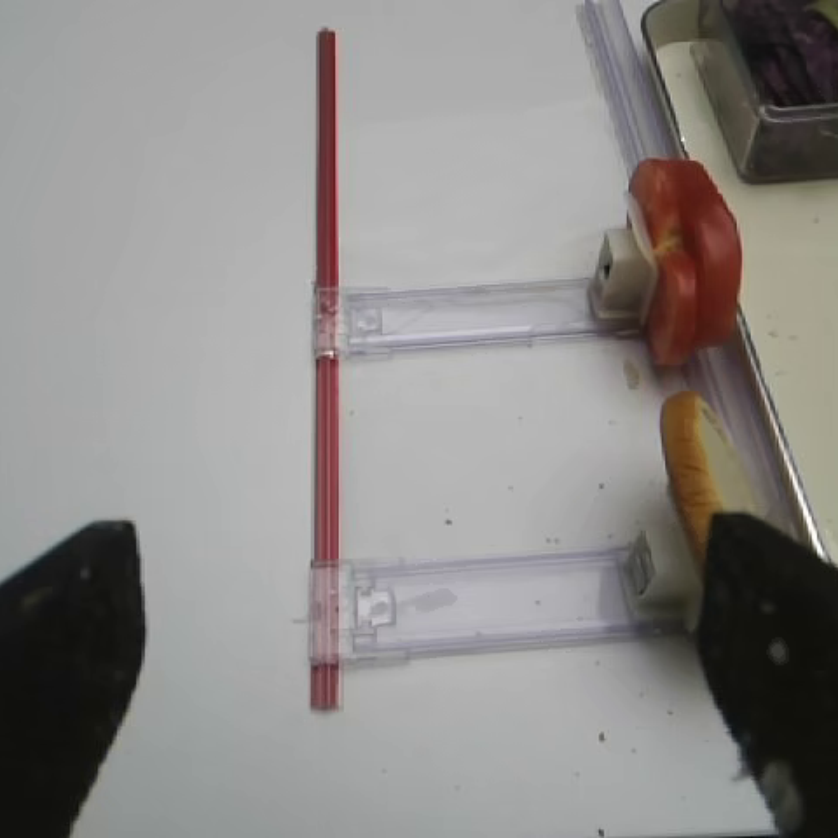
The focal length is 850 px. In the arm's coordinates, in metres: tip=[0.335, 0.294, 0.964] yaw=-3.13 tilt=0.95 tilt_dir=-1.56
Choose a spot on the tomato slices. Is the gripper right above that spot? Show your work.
Tomato slices: at (681, 261)
Where the gripper would land: (418, 791)
Error right in the image ≈ 0.108 m
Error up in the image ≈ 0.184 m
Image right, in the arm's axes = (cos(yaw), sin(yaw)) = (cos(-3.13), sin(-3.13)) = (-1.000, -0.012)
Image up, in the arm's axes = (-sin(yaw), cos(yaw)) = (0.012, -1.000)
Move = error right * image right + error up * image up = 0.108 * (-1.000, -0.012) + 0.184 * (0.012, -1.000) = (-0.106, -0.185) m
Target = tip + move = (0.335, 0.294) + (-0.106, -0.185) = (0.229, 0.109) m
Distance to move = sqrt((-0.106)^2 + (-0.185)^2) = 0.213 m
Lined up (within 0.02 m)? 0.213 >= 0.02, so no
